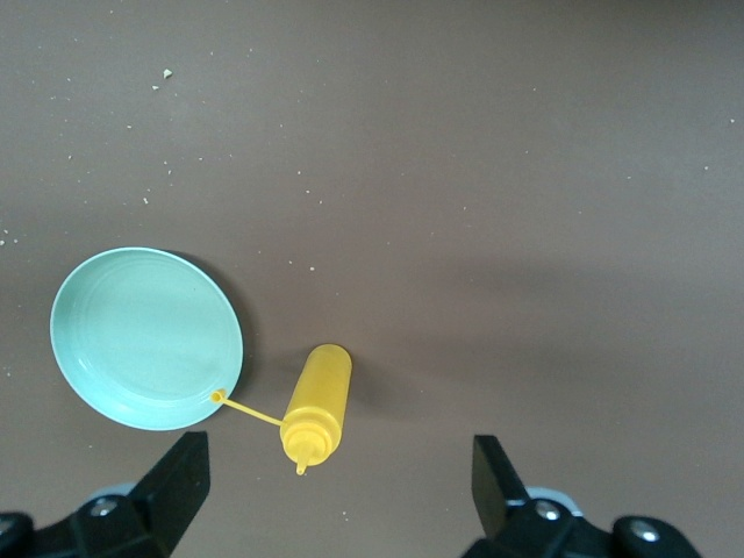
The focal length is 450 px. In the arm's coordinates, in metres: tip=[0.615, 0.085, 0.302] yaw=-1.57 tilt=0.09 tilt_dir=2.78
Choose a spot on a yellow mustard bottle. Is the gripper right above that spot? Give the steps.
Yellow mustard bottle: pixel (310, 429)
Going straight down, the gripper lands at: (370, 280)
Error right in the image ≈ -0.042 m
Error up in the image ≈ -0.085 m
Image right, in the arm's axes = (cos(yaw), sin(yaw)) = (cos(-1.57), sin(-1.57)) = (0.001, -1.000)
Image up, in the arm's axes = (-sin(yaw), cos(yaw)) = (1.000, 0.001)
Move = error right * image right + error up * image up = -0.042 * (0.001, -1.000) + (-0.085) * (1.000, 0.001) = (-0.085, 0.042) m
New position = tip + move = (0.615, 0.085) + (-0.085, 0.042) = (0.530, 0.127) m
Length of the move = sqrt((-0.085)^2 + 0.042^2) = 0.095 m
Lined up (within 0.02 m)? 0.095 >= 0.02, so no
